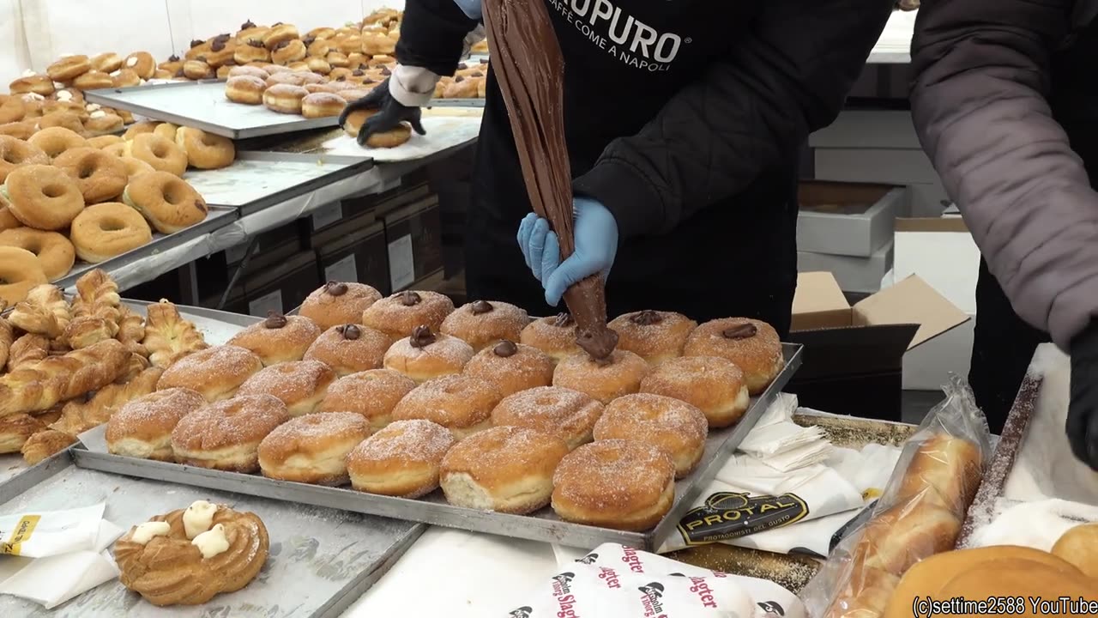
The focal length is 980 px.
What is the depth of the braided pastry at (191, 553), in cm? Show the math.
Edges: (119, 580), (266, 527)
True size ≈ 21.4 cm
Size in the image = √((266 − 119)² + (580 − 527)²) = 156 px
Distance = focal length × true size / size in the image = 980 × 21.4 / 156 = 134.4 cm
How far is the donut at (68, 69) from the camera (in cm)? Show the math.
Edges: (49, 78), (88, 56)
True size ≈ 20.7 cm
Size in the image = √((88 − 49)² + (78 − 56)²) = 45 px
Distance = focal length × true size / size in the image = 980 × 20.7 / 45 = 450.8 cm
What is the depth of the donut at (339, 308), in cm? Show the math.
Edges: (298, 312), (381, 295)
True size ≈ 19.4 cm
Size in the image = √((381 − 298)² + (312 − 295)²) = 85 px
Distance = focal length × true size / size in the image = 980 × 19.4 / 85 = 223.7 cm
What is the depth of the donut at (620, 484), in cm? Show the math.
Edges: (552, 484), (674, 484)
True size ≈ 17.9 cm
Size in the image = 674 − 552 = 122 px
Distance = focal length × true size / size in the image = 980 × 17.9 / 122 = 143.8 cm
